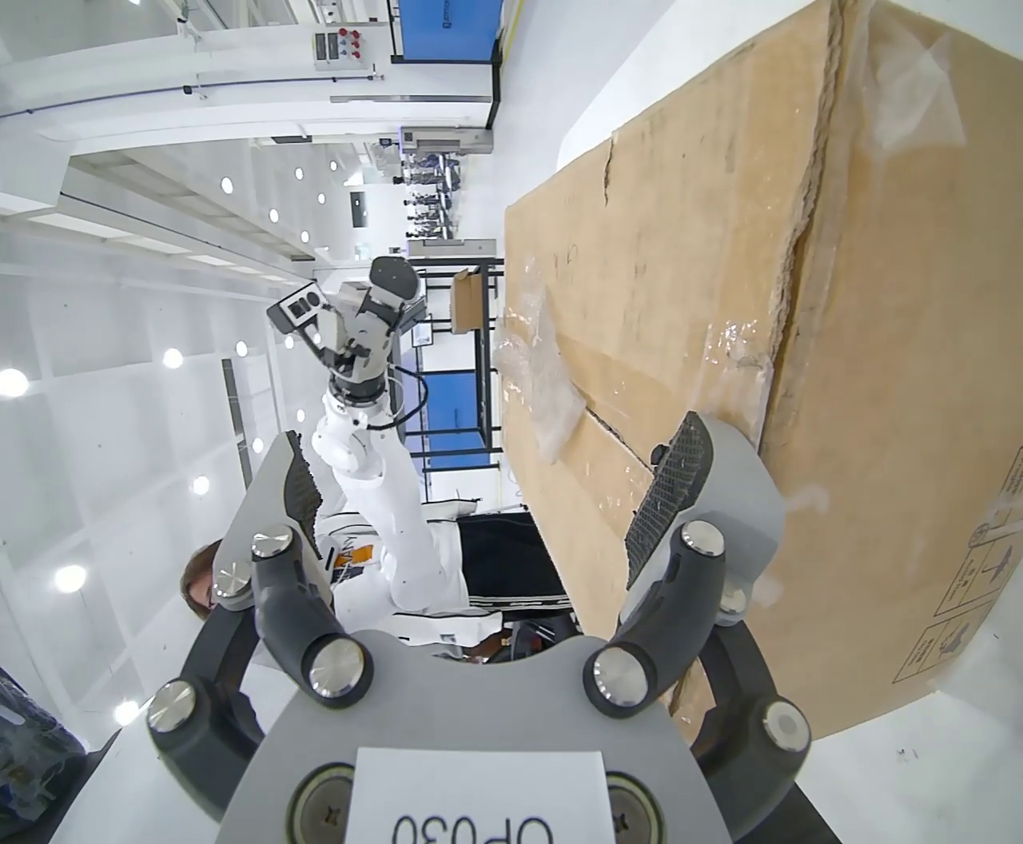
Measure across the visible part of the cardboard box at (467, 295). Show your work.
Actual size ~ 23.6 cm
Endpoints: (467, 270), (467, 332)
Size in the image = 332 - 270 = 62 px
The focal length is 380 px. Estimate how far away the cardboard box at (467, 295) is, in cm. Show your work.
Distance from the camera = focal length * actual size / size in the image = 380 * 23.6 / 62 = 144.6 cm
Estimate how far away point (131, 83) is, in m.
2.487
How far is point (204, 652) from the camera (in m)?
0.069
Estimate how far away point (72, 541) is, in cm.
270.3
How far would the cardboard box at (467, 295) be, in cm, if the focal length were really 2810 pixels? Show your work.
Distance from the camera = focal length * actual size / size in the image = 2810 * 23.6 / 62 = 1069.6 cm
